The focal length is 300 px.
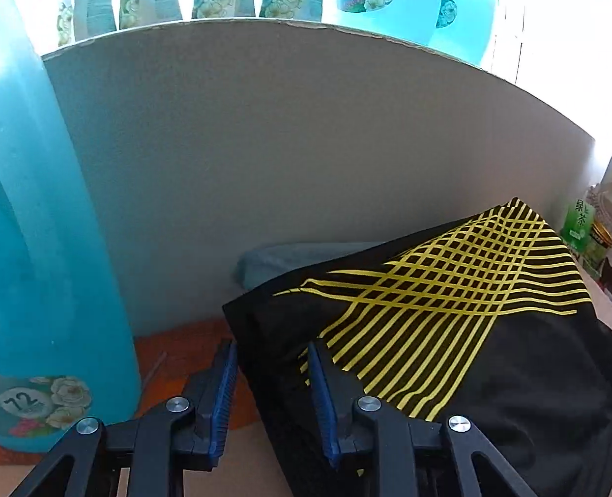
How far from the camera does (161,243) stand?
0.17 metres

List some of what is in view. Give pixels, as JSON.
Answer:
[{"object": "black pants", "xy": [463, 336]}]

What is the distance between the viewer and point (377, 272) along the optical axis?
14.4 cm

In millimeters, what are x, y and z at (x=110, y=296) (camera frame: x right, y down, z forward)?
(-87, 20, 113)

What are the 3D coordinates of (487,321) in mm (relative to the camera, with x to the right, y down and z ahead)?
(97, 36, 135)

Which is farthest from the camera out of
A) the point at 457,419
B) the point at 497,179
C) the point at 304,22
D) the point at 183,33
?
the point at 497,179

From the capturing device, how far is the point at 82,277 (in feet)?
0.32

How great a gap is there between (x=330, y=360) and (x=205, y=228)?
0.12 metres

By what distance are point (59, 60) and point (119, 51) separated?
29mm

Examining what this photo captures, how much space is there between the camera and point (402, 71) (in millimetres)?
172

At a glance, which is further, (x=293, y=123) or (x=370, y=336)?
(x=293, y=123)

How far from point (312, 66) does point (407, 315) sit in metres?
0.14

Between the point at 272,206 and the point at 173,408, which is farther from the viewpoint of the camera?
the point at 272,206

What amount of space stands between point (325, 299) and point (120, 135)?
127 millimetres

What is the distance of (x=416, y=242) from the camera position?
0.16m

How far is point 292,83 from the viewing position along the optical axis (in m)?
0.15

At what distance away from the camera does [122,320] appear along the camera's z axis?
12.2 cm

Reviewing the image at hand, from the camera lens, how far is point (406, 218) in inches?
10.00
